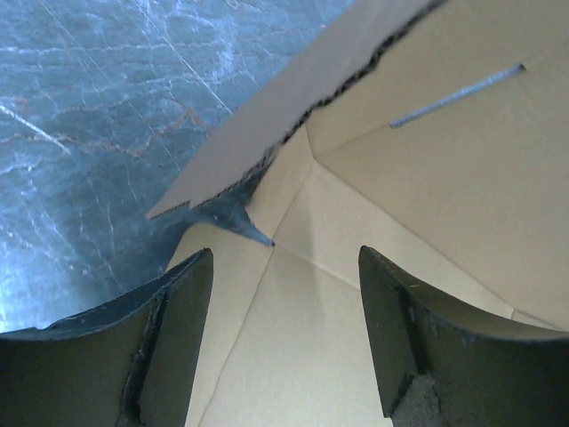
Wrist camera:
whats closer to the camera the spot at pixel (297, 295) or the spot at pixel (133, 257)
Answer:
spot at pixel (133, 257)
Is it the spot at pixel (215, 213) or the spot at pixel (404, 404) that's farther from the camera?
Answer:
spot at pixel (215, 213)
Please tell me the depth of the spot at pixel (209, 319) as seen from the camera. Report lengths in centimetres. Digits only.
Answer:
18.3
